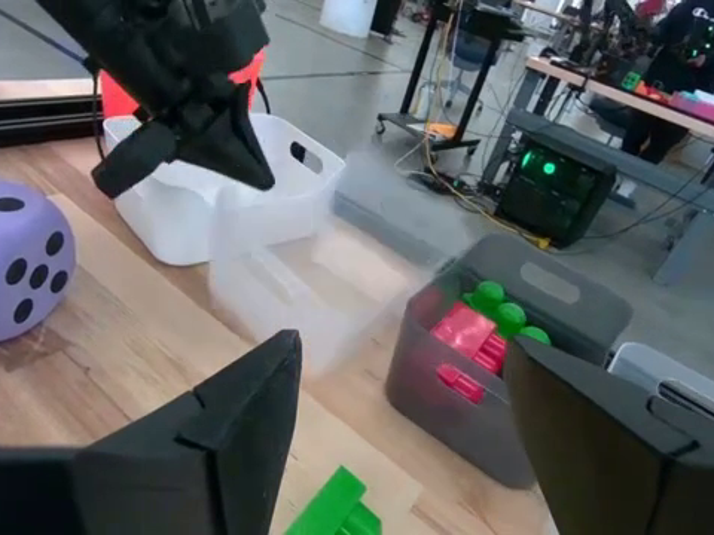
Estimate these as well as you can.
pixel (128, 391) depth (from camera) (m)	0.31
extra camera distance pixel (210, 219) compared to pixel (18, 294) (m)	0.09
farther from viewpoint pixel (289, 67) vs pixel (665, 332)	pixel (289, 67)
